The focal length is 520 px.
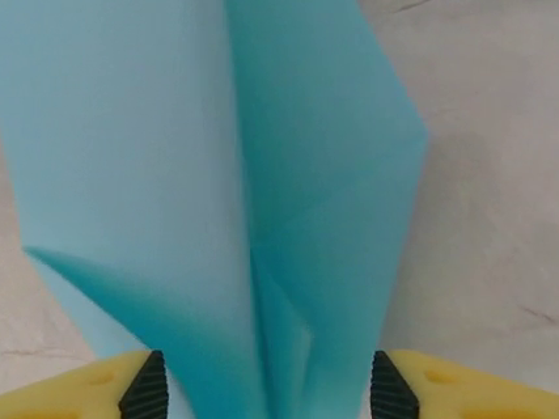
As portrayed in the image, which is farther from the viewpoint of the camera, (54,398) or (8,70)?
(8,70)

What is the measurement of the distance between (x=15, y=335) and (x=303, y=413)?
0.09m

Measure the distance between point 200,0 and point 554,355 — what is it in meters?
0.12

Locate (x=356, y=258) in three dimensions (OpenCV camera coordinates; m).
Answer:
(0.019, 0.012, 0.127)

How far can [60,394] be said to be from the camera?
73 millimetres

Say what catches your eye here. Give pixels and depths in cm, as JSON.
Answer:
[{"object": "light blue folded paper plane", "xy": [206, 128], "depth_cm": 13.4}, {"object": "tabletop", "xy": [558, 128], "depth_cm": 11.7}]

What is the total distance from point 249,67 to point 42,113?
0.219 feet

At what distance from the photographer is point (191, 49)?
0.13m

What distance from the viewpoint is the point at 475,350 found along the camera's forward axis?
4.89 inches

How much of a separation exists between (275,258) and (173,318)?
1.30 inches

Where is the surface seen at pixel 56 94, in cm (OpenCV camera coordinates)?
(-6.6, -3.4, 14.8)

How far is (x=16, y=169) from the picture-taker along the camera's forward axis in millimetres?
156

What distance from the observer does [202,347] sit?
0.14 meters

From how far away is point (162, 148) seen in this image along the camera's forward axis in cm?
13.8

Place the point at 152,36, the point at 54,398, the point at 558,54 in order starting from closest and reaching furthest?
the point at 54,398
the point at 558,54
the point at 152,36

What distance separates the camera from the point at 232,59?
0.13 metres

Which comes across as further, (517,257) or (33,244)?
(33,244)

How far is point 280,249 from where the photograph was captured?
0.431 ft
